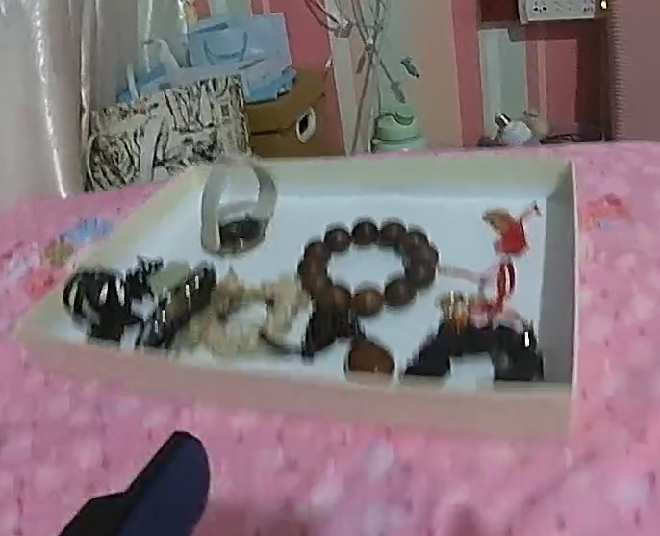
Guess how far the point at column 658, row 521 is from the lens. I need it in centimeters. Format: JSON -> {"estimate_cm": 19}
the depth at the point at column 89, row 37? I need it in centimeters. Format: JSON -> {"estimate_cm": 75}
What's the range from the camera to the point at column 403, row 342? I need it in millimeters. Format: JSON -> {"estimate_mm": 319}
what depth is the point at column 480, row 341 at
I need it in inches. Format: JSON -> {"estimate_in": 11}
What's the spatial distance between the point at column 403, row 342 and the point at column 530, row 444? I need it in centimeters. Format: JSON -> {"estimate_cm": 10}
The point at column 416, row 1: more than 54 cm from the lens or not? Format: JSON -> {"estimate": true}
